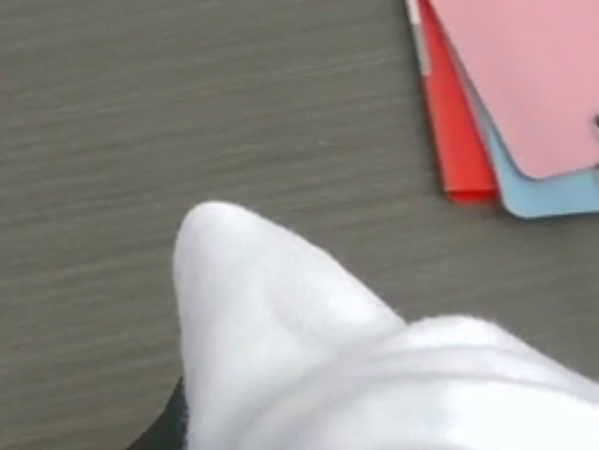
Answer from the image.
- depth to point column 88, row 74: 602 millimeters.
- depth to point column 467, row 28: 598 millimeters.
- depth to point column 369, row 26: 626 millimeters.
